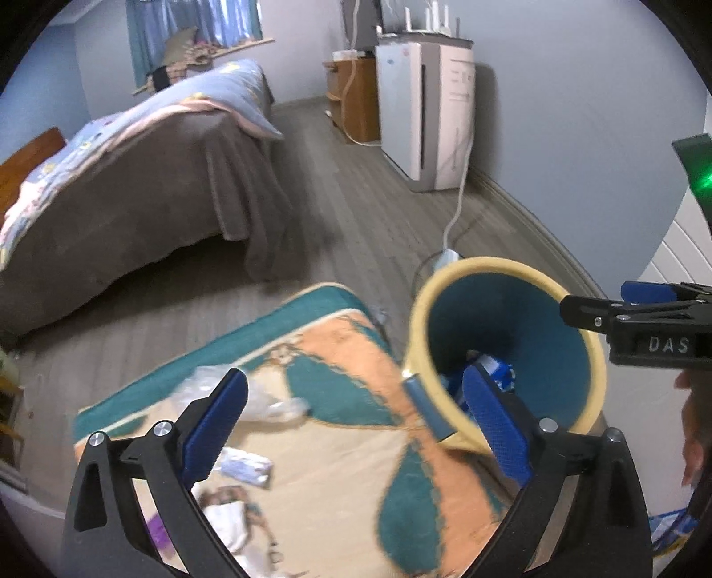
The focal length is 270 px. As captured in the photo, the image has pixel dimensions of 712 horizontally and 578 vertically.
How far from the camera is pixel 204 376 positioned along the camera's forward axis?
0.246 m

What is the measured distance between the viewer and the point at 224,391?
0.088 meters

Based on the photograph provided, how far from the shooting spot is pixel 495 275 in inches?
13.20

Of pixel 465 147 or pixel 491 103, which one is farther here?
pixel 465 147

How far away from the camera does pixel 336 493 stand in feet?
0.674

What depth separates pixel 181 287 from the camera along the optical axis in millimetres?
731

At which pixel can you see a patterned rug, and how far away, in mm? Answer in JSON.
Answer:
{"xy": [337, 427], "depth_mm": 247}

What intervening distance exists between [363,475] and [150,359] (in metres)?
0.667

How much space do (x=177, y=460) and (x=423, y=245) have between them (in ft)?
2.531

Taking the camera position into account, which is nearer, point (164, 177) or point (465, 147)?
point (164, 177)

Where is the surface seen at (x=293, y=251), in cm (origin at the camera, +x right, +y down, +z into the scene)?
(-18.6, -12.5, 78.8)

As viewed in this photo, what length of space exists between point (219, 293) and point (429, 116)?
0.849 meters

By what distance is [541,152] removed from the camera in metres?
0.586

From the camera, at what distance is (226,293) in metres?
0.700

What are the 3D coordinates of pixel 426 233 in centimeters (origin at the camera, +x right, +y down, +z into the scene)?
(21.1, -18.4, 80.1)

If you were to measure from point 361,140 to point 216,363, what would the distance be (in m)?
1.435

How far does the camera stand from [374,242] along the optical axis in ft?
2.576

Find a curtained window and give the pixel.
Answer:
(198, 22)

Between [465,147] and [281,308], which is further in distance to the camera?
[465,147]
